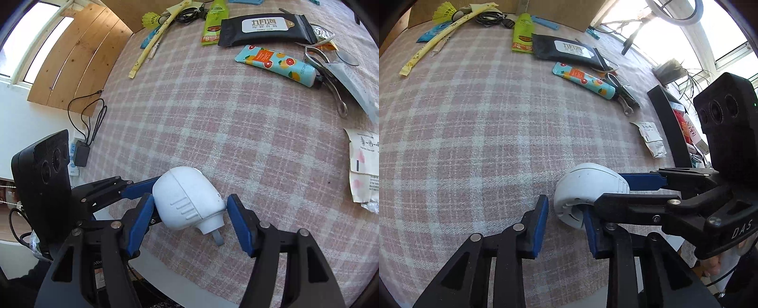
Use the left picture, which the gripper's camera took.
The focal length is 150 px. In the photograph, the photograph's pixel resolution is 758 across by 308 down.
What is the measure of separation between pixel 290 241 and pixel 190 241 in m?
0.12

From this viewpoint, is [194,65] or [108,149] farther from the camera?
[108,149]

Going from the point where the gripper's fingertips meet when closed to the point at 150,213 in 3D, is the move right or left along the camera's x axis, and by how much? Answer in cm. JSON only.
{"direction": "left", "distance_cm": 3.3}

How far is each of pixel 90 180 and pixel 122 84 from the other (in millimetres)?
258

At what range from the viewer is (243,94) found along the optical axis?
0.14 metres

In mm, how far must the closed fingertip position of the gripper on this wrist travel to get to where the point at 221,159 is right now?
49

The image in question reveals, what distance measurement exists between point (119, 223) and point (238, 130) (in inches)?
5.14

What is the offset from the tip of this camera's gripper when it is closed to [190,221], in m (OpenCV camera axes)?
(-0.001, 0.012, -0.027)

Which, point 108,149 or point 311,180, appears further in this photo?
point 108,149

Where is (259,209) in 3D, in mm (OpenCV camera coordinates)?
(63, 48, 117)

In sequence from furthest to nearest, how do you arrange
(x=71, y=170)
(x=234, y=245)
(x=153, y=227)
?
1. (x=71, y=170)
2. (x=153, y=227)
3. (x=234, y=245)

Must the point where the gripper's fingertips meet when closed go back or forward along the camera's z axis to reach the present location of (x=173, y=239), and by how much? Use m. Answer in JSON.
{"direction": "forward", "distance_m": 0.029}

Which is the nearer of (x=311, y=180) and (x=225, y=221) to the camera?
(x=311, y=180)

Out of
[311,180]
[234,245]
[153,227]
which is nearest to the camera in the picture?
[311,180]

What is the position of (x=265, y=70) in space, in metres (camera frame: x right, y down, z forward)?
(0.086, -0.099, 0.128)

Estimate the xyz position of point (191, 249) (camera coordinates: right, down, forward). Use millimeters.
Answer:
(2, 106, 144)

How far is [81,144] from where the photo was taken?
32.8 cm

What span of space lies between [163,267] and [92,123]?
41.7cm

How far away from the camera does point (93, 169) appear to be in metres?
0.31

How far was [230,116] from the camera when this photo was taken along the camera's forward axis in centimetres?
14.5

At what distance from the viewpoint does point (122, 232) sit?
2.78 inches

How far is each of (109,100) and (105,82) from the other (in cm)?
14.3

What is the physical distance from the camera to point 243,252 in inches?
4.55

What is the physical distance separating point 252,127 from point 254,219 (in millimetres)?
87

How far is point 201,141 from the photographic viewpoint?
6.27 inches

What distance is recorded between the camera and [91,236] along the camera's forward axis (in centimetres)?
6.4

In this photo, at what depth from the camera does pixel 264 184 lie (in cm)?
11.9
